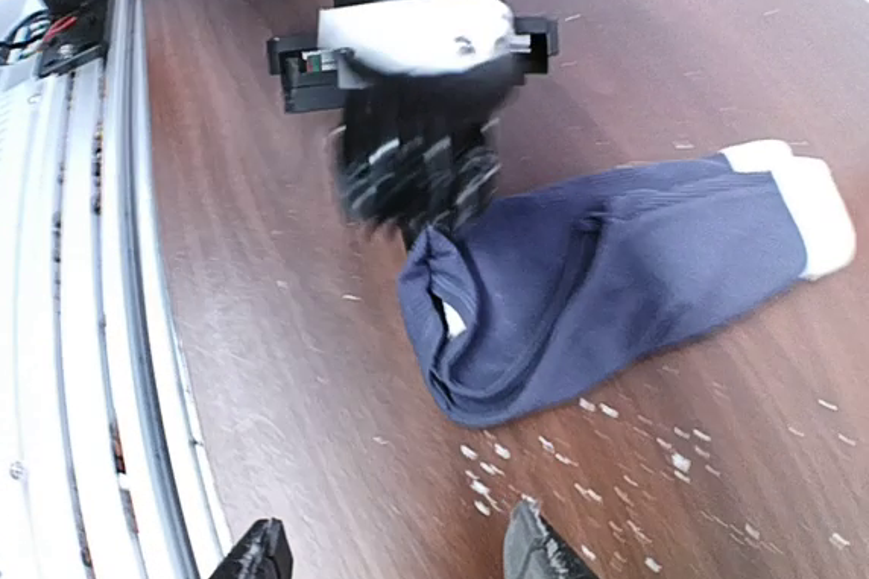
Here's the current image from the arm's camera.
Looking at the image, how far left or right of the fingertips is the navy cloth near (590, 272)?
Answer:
right by 8.2 cm
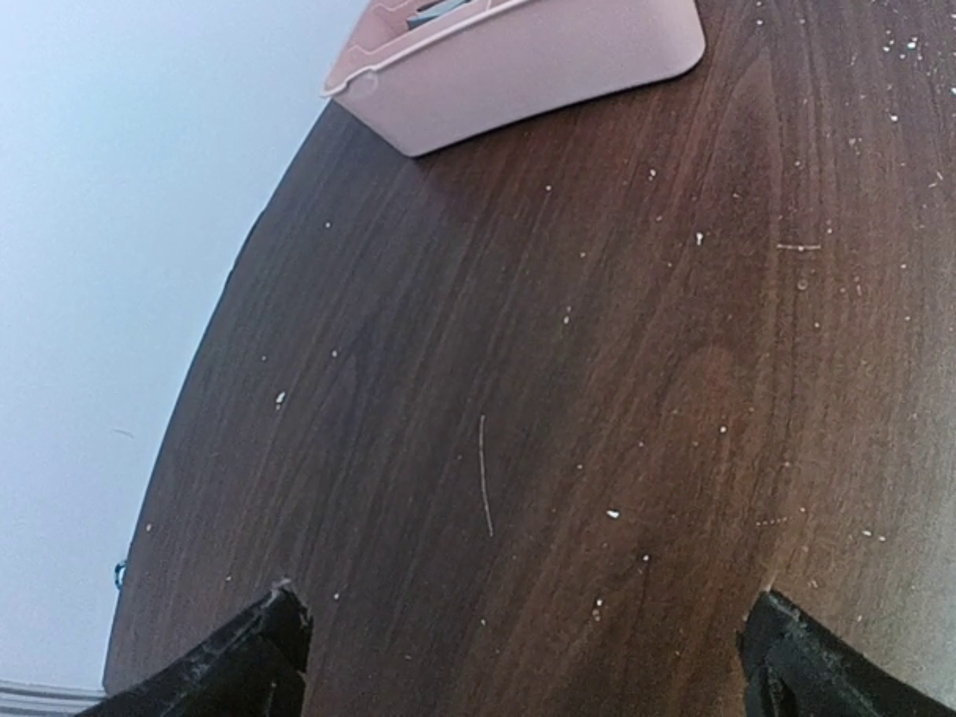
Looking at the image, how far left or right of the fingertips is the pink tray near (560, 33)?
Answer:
right by 1.9 cm
